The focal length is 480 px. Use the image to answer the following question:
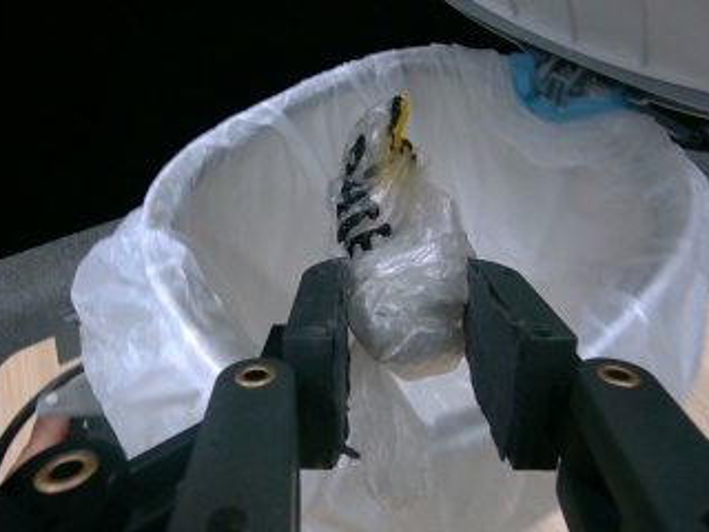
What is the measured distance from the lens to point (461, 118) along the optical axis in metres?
0.262

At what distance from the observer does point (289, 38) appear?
1.050 metres

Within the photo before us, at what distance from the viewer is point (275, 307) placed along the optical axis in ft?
1.009

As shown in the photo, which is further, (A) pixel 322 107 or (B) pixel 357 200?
(A) pixel 322 107

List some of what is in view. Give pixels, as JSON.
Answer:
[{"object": "crumpled clear plastic wrapper", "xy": [399, 267]}]

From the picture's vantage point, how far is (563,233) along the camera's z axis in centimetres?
25.5

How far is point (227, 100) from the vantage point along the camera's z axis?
1.121 metres

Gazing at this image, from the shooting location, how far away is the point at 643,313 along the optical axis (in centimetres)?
14.7

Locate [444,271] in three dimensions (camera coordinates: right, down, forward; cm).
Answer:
(2.0, 0.1, 10.5)

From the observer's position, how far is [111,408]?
7.64 inches

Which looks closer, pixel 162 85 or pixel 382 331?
pixel 382 331

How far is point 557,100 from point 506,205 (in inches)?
2.81

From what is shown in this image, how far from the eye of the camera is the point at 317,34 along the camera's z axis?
1.065 meters

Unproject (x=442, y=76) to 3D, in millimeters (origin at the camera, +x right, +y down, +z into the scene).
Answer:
(47, -101, 255)

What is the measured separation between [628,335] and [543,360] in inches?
3.63

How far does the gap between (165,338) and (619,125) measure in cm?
20.0

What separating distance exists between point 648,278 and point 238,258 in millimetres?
193

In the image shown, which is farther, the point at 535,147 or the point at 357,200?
the point at 535,147
